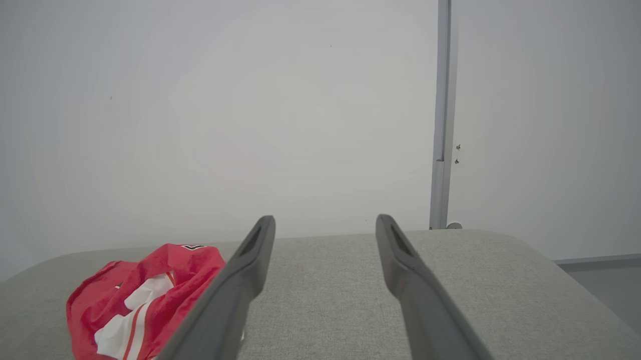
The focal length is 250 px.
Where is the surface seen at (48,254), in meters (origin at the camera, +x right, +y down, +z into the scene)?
(-0.803, 0.222, 0.696)

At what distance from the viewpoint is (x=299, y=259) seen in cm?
42.8

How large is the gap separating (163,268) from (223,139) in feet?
1.161

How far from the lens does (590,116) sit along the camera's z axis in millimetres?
617

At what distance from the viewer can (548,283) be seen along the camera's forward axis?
1.121 feet

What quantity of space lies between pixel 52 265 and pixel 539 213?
128.3 cm

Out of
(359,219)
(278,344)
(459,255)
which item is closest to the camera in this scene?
(278,344)

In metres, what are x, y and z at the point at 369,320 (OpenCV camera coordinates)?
(0.061, 0.171, 0.297)

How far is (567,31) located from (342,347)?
0.833 m

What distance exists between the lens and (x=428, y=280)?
0.072 metres

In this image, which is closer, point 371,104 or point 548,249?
point 371,104

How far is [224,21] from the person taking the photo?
51.7cm

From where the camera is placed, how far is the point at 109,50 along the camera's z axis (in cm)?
53.0

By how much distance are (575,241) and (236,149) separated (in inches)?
40.94

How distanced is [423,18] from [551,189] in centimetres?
59.8

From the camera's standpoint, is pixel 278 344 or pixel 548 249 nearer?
pixel 278 344

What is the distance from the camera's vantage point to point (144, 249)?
553 mm

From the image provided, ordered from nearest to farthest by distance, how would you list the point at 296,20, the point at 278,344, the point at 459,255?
1. the point at 278,344
2. the point at 459,255
3. the point at 296,20

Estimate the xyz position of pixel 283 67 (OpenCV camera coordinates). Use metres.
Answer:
(-0.079, -0.247, 0.545)

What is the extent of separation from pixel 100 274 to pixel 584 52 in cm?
113.5

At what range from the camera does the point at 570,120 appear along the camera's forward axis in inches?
24.50

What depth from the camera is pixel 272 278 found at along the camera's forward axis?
0.383 meters

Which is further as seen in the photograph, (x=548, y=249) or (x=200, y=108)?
(x=548, y=249)
